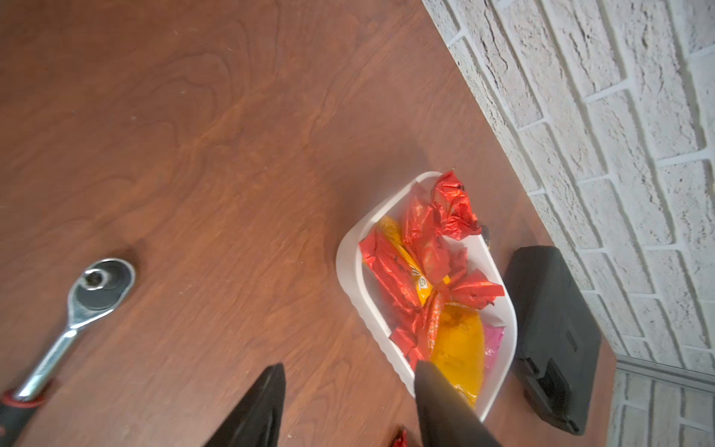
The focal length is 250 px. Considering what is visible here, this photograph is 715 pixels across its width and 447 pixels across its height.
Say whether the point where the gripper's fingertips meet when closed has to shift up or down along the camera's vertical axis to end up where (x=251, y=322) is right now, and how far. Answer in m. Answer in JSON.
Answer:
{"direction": "down", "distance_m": 0.028}

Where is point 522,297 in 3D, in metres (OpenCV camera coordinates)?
(0.254, 0.096, 0.373)

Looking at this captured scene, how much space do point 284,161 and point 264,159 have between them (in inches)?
0.76

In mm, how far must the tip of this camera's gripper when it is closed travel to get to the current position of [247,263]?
164

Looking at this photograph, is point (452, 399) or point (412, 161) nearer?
point (452, 399)

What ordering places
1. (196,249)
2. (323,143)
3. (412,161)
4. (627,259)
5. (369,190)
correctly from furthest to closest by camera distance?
(627,259) → (412,161) → (369,190) → (323,143) → (196,249)

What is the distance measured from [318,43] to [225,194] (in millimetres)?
196

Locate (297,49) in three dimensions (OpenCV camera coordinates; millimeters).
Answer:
(-60, -183, 271)

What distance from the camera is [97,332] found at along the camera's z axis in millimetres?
176

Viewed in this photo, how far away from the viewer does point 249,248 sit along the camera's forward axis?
9.01 inches

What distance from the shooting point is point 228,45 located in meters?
0.24

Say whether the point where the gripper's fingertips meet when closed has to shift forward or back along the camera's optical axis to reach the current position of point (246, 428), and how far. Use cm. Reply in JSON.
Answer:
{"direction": "back", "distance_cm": 3.2}

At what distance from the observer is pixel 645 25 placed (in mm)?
298

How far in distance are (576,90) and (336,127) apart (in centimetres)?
37.3

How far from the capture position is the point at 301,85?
0.883 ft

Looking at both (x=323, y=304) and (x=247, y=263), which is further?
(x=323, y=304)

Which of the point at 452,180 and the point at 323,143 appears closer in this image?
the point at 452,180

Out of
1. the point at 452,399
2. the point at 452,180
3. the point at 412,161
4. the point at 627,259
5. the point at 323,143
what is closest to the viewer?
the point at 452,399

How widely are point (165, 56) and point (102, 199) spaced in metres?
0.12

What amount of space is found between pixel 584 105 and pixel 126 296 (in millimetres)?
599

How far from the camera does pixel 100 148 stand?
0.611ft

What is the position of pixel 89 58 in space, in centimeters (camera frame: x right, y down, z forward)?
(-19.5, -11.9, 18.6)

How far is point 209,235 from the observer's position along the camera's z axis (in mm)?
214

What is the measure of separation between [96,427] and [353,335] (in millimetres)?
207

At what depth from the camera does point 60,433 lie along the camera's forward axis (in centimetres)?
16.3

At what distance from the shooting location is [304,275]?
253mm

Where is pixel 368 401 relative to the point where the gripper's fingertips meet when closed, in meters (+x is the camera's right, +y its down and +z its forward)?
(0.018, 0.129, 0.183)
